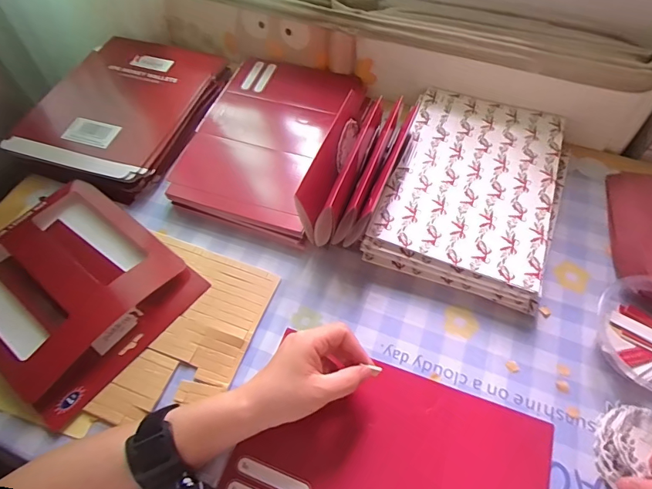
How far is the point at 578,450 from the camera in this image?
38.3 cm

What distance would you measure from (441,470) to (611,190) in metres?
0.39

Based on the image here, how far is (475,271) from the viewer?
439 millimetres

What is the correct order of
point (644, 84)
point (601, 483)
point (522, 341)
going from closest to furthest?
point (601, 483) → point (522, 341) → point (644, 84)

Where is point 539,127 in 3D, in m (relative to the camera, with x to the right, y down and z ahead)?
(0.264, -0.145, 0.545)

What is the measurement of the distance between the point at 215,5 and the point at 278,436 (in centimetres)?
57.8

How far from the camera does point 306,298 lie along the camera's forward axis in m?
0.46

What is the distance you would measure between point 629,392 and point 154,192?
21.58 inches

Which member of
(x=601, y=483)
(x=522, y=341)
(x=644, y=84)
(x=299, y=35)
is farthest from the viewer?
(x=299, y=35)

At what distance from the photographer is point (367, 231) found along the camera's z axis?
45.7 cm

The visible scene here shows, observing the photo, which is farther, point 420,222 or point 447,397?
point 420,222

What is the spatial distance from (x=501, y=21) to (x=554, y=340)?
394 mm

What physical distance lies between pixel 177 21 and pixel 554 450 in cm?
73.2

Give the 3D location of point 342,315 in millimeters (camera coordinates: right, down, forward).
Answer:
(17, 75, 448)

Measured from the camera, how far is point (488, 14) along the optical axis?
0.56 m

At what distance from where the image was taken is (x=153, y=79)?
593 millimetres

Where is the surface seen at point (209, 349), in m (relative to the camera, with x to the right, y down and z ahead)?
(-0.116, 0.104, 0.418)

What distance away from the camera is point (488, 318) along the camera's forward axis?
447 mm

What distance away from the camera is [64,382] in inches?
15.18

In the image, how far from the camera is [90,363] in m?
0.40

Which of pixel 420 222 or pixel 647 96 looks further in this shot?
pixel 647 96

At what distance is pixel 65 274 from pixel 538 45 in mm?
593
